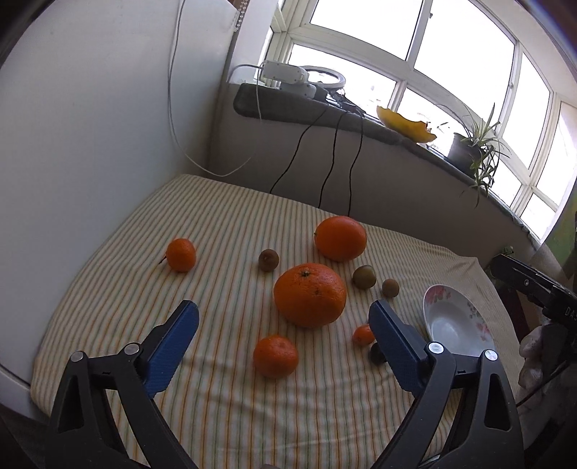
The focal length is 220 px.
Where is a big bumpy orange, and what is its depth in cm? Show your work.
Position in the image: (309, 293)
Endpoints: (276, 307), (344, 284)
Size in the image = √((344 − 276)² + (307 − 284)²) = 72 px
Real size ≈ 6.9 cm
Depth = focal length × real size ÷ size in the image = 220 × 6.9 ÷ 72 = 21.1 cm
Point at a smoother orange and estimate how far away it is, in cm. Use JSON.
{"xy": [275, 355], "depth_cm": 15.7}
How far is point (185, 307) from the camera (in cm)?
9.2
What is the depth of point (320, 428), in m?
0.135
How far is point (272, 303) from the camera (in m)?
0.232
